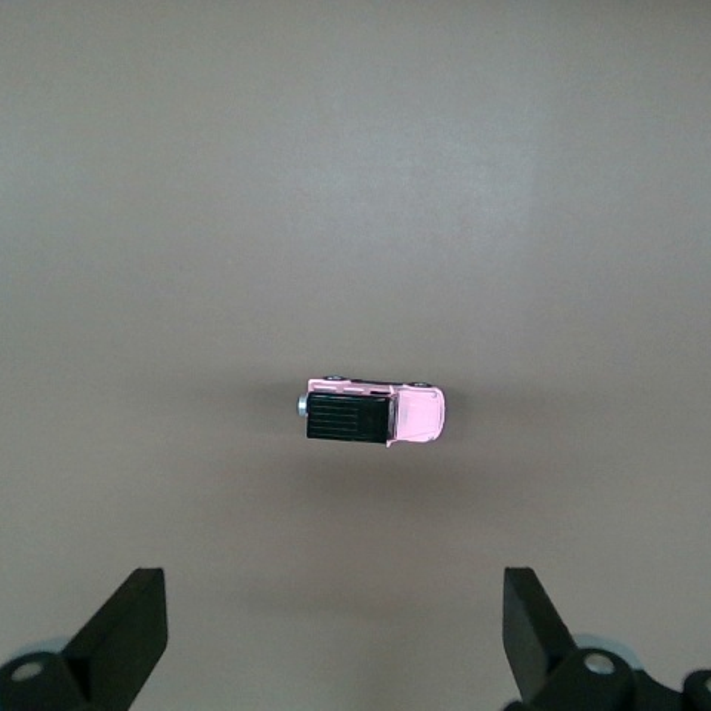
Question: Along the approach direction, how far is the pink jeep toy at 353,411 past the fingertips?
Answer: 33.0 cm

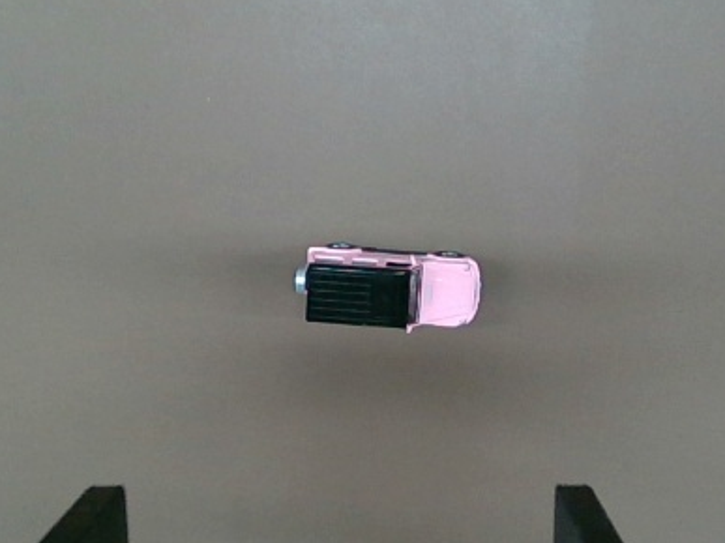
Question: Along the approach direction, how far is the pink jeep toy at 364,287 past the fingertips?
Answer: 33.0 cm

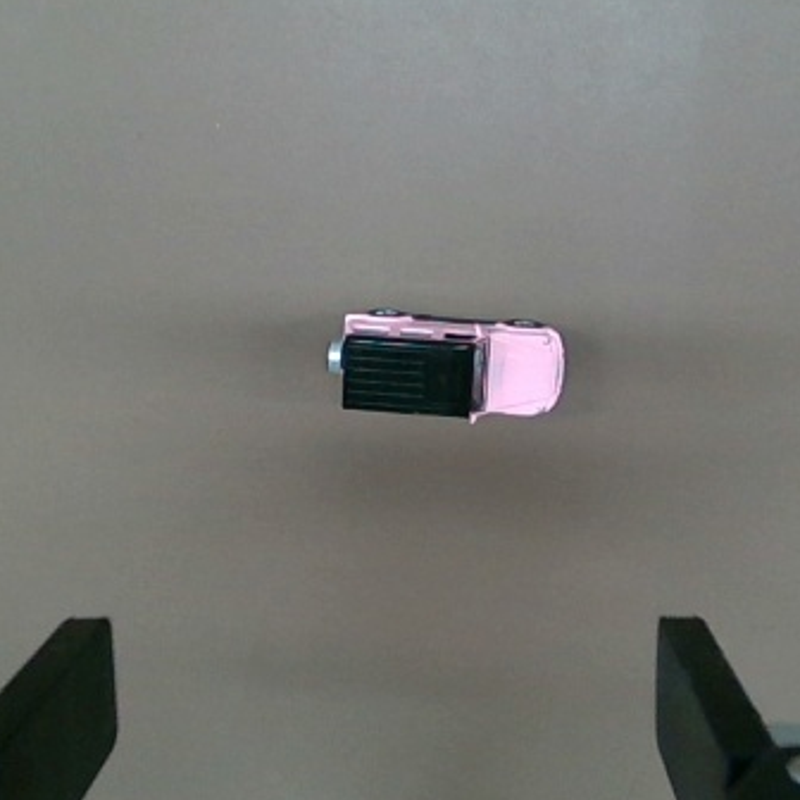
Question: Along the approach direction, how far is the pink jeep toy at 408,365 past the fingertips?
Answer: 33.0 cm

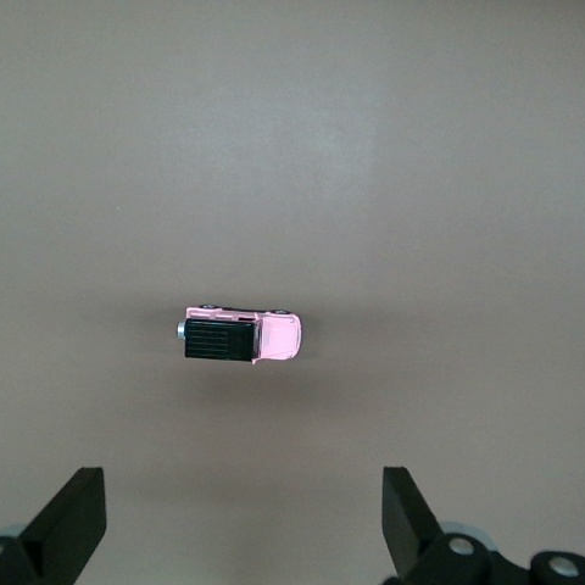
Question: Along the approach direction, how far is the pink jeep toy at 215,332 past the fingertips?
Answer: 32.0 cm

